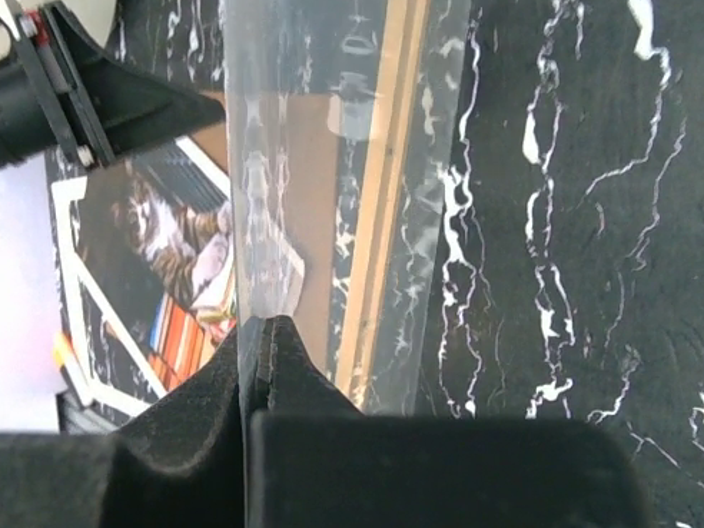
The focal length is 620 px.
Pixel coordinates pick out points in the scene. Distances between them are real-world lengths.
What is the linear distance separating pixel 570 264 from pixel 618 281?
2.6 centimetres

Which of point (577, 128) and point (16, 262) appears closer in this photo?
point (577, 128)

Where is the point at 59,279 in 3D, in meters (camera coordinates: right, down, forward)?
(-0.435, 0.023, 0.883)

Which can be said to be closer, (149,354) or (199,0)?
(199,0)

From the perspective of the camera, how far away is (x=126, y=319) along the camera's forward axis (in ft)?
2.408

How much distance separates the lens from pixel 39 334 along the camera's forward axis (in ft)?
2.930

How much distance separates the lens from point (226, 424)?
0.083 m

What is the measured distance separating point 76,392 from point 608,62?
822 mm

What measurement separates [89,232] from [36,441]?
81.7 centimetres

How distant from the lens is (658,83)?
30.0 centimetres

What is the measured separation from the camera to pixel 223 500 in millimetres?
74

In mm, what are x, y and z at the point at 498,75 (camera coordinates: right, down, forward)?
(81, -106, 354)

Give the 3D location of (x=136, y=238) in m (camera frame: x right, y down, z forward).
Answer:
(-0.245, -0.029, 0.682)

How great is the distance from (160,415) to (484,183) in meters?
0.313

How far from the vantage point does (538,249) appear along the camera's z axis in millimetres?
353

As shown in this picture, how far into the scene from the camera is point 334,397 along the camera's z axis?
0.093m

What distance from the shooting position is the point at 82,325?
0.839 metres

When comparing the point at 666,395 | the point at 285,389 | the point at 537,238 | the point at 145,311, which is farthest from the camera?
the point at 145,311

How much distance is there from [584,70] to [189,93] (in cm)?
23.1

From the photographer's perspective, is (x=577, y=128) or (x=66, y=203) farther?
(x=66, y=203)

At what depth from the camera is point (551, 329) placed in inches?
13.97

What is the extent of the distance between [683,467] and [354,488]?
33.8 centimetres

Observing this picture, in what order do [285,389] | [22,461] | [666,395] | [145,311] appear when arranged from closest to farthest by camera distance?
1. [22,461]
2. [285,389]
3. [666,395]
4. [145,311]
